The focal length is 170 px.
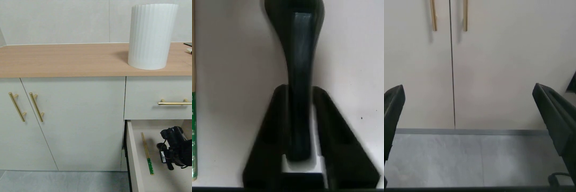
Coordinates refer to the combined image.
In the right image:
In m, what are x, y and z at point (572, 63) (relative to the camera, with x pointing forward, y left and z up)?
(0.618, -0.309, 0.108)

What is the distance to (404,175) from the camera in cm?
74.3

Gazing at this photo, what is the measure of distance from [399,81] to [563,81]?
0.598 meters

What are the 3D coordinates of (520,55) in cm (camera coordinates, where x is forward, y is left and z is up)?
(58.0, -12.9, 13.1)

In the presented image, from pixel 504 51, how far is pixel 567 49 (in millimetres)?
199

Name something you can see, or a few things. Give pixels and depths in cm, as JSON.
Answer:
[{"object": "grey tiled floor", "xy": [463, 157], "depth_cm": 84.4}]

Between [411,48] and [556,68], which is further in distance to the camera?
[556,68]

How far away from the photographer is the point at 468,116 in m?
0.772

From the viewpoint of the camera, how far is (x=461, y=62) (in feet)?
1.884

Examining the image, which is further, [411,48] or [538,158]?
[538,158]

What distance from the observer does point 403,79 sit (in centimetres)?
59.6

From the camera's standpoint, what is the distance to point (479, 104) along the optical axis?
2.372ft

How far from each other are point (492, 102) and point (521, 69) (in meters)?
0.178

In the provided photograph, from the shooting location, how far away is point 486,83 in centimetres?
64.5

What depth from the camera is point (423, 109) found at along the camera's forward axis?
0.712 meters

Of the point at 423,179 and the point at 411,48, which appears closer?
the point at 411,48

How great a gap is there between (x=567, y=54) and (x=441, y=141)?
694 millimetres

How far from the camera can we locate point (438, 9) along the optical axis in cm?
45.6
